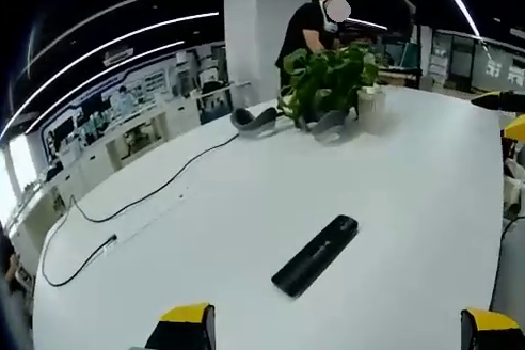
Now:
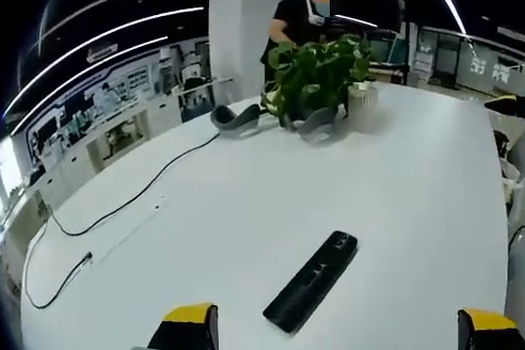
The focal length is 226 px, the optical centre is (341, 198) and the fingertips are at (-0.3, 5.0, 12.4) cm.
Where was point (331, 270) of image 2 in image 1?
[333, 246]
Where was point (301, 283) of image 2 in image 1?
[306, 255]
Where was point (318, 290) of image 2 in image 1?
[321, 262]
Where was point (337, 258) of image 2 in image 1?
[340, 237]
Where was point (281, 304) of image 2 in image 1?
[287, 271]
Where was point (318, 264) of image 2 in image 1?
[323, 241]
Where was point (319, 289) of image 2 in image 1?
[322, 261]
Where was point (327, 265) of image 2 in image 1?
[330, 242]
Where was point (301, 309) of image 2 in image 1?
[305, 277]
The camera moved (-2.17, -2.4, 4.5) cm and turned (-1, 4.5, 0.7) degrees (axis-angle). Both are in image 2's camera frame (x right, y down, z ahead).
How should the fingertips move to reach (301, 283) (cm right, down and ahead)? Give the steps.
Match in image 1: (306, 255)
Lens distortion: too large to triangulate
Depth by eye ≈ 23.6 cm
Right of the camera ≈ -4.5 cm
Down from the camera ≈ 9.4 cm
From the fingertips = (right, down, depth) - fingertips = (-4.5, 9.4, 23.6) - (-0.3, 5.0, 12.4) = (-4.2, 4.4, 11.2) cm
Between the fingers? no
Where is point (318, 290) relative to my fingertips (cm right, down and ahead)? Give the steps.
Match in image 1: (321, 262)
Lens distortion: too large to triangulate
Depth by eye ≈ 23.3 cm
Right of the camera ≈ -2.5 cm
Down from the camera ≈ 10.1 cm
From the fingertips = (right, down, depth) - fingertips = (-2.5, 10.1, 23.3) - (-0.3, 5.0, 12.4) = (-2.2, 5.1, 10.9) cm
Between the fingers? no
